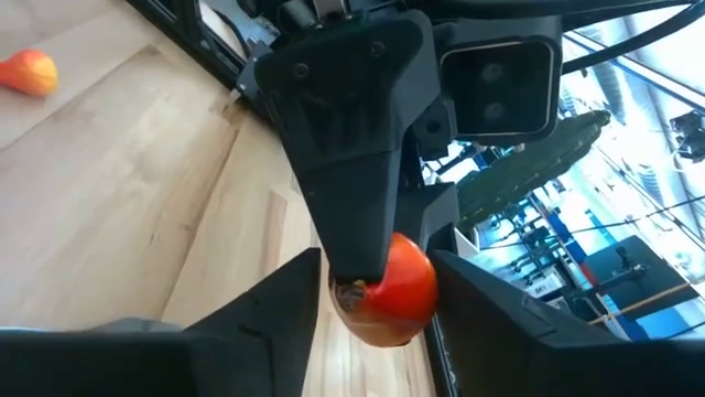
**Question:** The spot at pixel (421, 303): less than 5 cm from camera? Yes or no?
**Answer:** no

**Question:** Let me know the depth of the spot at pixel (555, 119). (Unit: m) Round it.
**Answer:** approximately 0.15 m

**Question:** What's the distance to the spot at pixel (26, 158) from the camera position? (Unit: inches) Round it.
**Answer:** approximately 10 in

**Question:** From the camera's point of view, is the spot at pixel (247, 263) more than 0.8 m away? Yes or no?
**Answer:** no

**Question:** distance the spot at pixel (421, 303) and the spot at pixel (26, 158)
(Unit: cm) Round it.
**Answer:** approximately 29 cm

